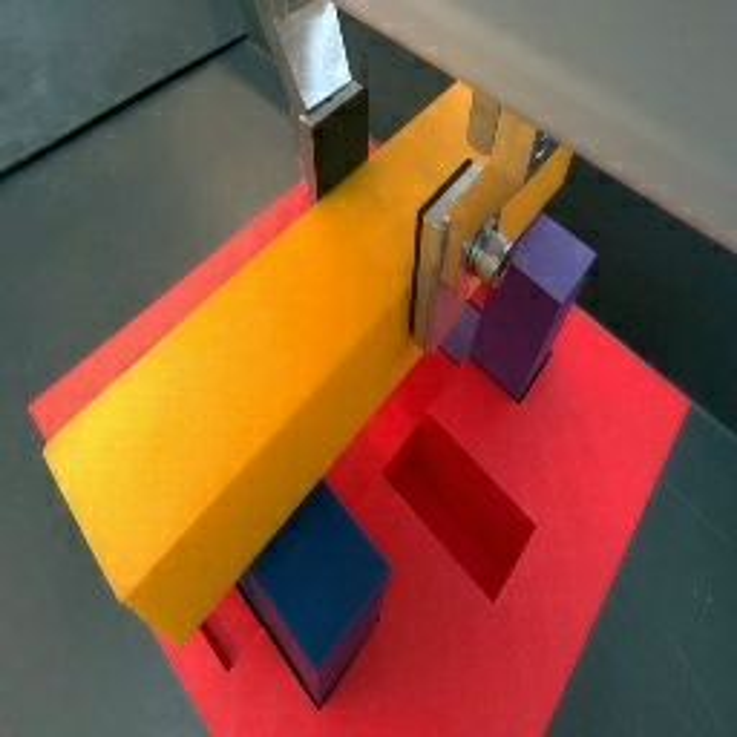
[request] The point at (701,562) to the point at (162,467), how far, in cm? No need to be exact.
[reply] 28 cm
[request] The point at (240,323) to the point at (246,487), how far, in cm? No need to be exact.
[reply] 3 cm
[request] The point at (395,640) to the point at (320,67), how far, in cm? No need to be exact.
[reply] 15 cm
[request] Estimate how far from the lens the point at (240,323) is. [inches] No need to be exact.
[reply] 4 in
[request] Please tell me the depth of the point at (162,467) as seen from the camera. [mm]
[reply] 96 mm
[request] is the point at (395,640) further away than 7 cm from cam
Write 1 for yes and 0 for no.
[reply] 1
